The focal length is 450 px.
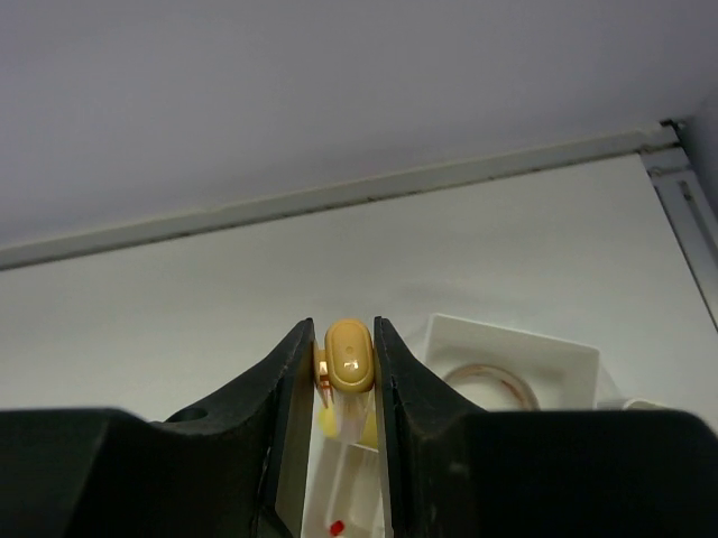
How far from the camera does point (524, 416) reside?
3.4 centimetres

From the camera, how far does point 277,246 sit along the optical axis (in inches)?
19.16

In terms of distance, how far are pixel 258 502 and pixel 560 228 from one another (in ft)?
1.444

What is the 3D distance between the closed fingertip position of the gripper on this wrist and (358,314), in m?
0.294

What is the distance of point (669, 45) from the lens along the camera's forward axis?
15.27 inches

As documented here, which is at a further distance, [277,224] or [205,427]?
[277,224]

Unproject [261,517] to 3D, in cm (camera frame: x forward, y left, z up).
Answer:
(7.3, 1.7, -4.1)

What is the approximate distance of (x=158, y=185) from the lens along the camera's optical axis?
0.486 metres

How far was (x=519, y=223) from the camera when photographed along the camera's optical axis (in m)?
0.453

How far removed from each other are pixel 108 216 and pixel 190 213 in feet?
0.324

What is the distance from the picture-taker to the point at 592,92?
432mm

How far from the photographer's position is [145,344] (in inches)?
18.33

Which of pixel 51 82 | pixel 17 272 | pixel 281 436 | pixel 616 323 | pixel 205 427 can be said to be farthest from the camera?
pixel 17 272

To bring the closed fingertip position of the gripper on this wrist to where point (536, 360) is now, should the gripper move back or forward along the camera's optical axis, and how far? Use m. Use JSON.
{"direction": "forward", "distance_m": 0.183}

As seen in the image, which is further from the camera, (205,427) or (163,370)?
(163,370)

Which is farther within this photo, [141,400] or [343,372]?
[141,400]

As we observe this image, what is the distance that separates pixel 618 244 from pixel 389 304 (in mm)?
230

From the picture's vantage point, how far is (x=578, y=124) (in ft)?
1.563

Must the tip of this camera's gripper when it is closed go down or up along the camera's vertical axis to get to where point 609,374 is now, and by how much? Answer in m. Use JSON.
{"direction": "down", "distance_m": 0.071}

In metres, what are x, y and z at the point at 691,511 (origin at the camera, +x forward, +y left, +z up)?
(0.029, -0.022, -0.016)

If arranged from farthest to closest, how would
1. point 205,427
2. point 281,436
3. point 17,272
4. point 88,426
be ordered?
point 17,272, point 281,436, point 205,427, point 88,426

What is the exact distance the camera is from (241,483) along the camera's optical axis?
0.061 meters

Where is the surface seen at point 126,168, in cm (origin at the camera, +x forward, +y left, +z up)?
(45.0, 24.1, 10.6)

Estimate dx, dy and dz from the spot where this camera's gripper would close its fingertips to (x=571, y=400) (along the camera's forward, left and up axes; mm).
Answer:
(171, -158, -74)

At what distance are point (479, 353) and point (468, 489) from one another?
0.331 metres

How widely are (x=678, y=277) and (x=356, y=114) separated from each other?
0.338m

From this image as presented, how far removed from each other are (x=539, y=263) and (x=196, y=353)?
35.5cm
